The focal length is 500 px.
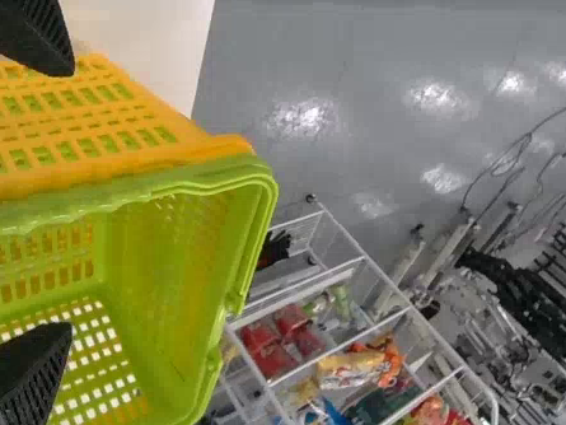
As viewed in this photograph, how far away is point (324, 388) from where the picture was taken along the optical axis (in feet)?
5.745

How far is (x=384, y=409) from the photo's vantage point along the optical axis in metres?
1.919

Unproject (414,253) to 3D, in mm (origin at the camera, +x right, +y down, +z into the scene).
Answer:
(889, 280, 3431)

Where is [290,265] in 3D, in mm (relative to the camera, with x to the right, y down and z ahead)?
(36, 261, 2492)

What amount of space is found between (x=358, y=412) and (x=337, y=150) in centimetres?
107.7

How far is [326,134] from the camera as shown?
6.544ft

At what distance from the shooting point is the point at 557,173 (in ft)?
15.106

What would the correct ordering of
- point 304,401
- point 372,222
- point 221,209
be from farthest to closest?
point 372,222 > point 304,401 > point 221,209

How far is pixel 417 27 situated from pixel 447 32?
213mm

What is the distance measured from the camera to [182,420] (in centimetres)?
50.6

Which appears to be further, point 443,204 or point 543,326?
point 543,326

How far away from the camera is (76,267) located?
20.93 inches

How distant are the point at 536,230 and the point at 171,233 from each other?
20.532 feet

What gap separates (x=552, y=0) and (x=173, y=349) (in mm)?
2563

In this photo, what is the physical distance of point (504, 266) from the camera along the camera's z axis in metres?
4.233

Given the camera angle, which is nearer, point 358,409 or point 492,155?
point 358,409

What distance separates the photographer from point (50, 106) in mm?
314

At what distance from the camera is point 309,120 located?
1.863 m

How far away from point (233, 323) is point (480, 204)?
2.710 metres

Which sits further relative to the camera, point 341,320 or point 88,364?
point 341,320

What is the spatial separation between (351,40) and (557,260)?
6.562 metres

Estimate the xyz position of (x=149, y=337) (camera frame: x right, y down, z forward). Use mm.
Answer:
(-139, 130, 518)

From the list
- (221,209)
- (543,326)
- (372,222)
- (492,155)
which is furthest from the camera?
(543,326)
